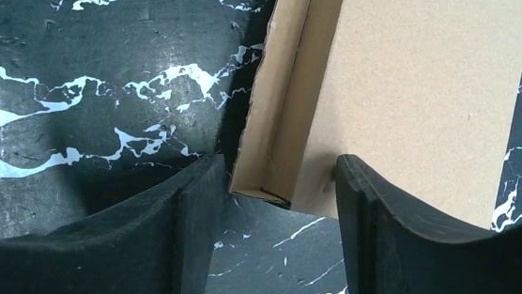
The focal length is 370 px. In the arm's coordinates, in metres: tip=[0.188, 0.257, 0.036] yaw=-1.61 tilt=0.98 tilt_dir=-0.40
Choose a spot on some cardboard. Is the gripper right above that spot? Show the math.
Cardboard: pixel (391, 67)
Going straight down, the gripper lands at: (274, 160)
Offset right in the picture ≈ 0.050 m
Offset up in the picture ≈ 0.040 m
Picture right, in the arm's axes = (cos(yaw), sin(yaw)) = (cos(-1.61), sin(-1.61)) = (-0.039, -0.999)
Picture up, in the arm's axes = (-sin(yaw), cos(yaw)) = (0.999, -0.039)
Move = offset right · picture right + offset up · picture up = 0.050 · (-0.039, -0.999) + 0.040 · (0.999, -0.039) = (0.038, -0.052) m
New position = tip + move = (0.188, 0.257) + (0.038, -0.052) = (0.226, 0.205) m
Length of the move = √(0.038² + (-0.052)²) = 0.064 m
Lined up (within 0.02 m)? 0.064 ≥ 0.02, so no
